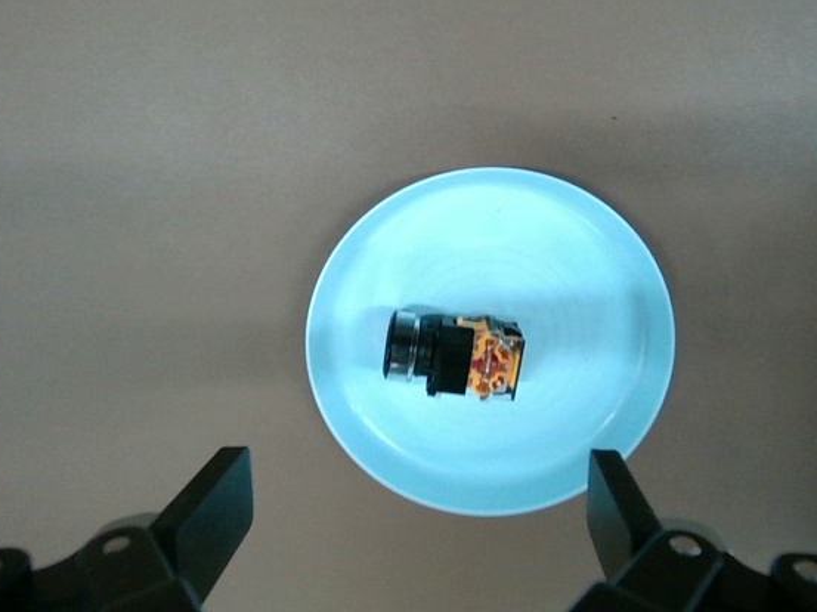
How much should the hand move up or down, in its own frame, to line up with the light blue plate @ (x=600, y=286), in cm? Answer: You'd move 3.9 cm up.
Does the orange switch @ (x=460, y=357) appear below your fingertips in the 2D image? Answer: No.
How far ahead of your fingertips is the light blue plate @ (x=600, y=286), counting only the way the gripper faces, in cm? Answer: Approx. 13.5 cm.
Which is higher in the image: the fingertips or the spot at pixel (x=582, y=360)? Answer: The spot at pixel (x=582, y=360) is higher in the image.
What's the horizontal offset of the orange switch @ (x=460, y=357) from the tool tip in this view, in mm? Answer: Should be 12 mm right.
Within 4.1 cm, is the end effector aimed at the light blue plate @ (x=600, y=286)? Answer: no
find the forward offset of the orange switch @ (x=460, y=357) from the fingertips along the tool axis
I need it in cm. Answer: That'd be 11.3 cm.
